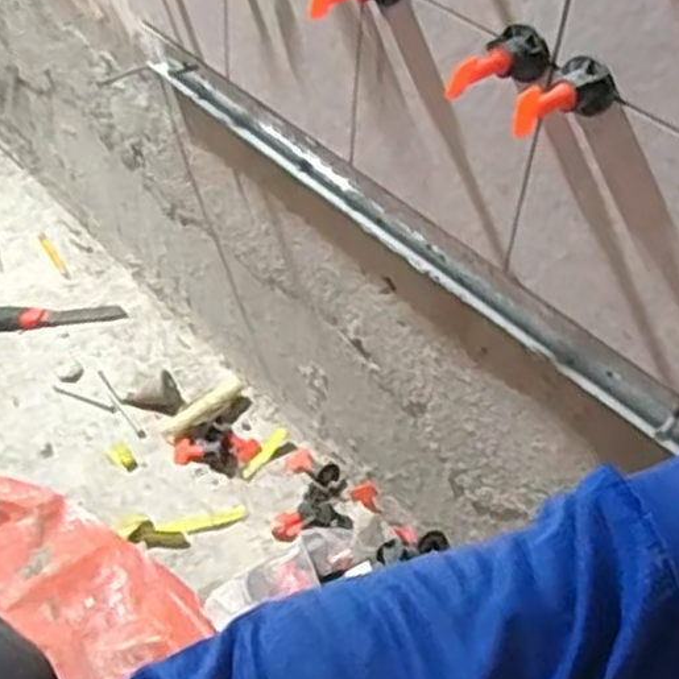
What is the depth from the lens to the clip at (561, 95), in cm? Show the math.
Edge pixels: (511, 126), (616, 84)
Actual size parallel to the image plane ≈ 5.8 cm
Size in the image = sqrt((616 - 511)^2 + (126 - 84)^2) = 113 px
Focal length ≈ 930 px
Depth = focal length * actual size / size in the image = 930 * 5.8 / 113 = 47.7 cm
